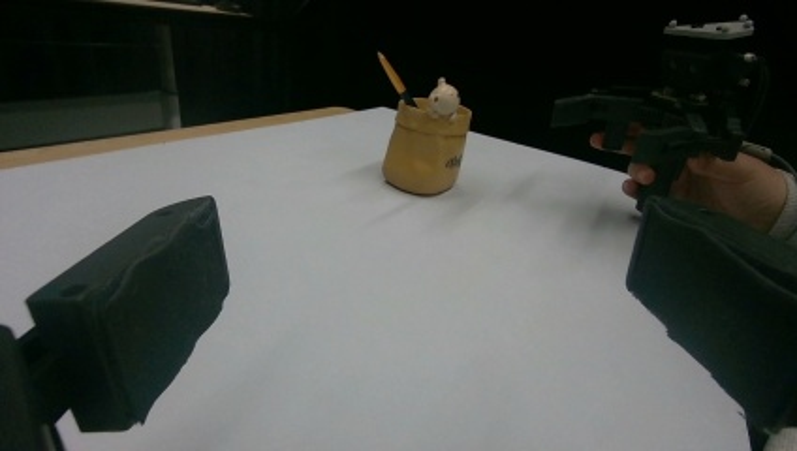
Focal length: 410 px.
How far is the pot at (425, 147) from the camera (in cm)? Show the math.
Physical span: about 7.2 cm
Edge pixels: (414, 194), (433, 117)
Apparent span = sqrt((433 - 414)^2 + (194 - 117)^2) = 79 px
Distance = focal length * physical span / apparent span = 410 * 7.2 / 79 = 37.4 cm
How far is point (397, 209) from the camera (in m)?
0.362
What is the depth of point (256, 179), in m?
0.376
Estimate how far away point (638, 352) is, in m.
0.234
